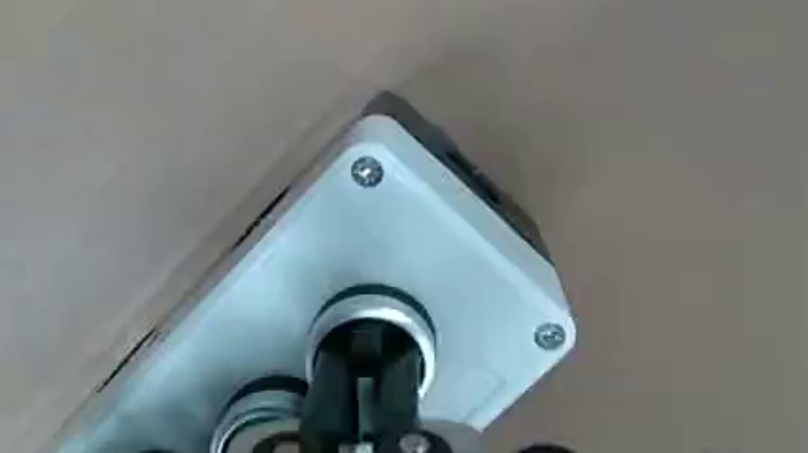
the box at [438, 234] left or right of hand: right
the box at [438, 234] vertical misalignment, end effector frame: 2.9 centimeters up
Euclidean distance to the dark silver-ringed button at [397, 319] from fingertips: 1.3 centimeters
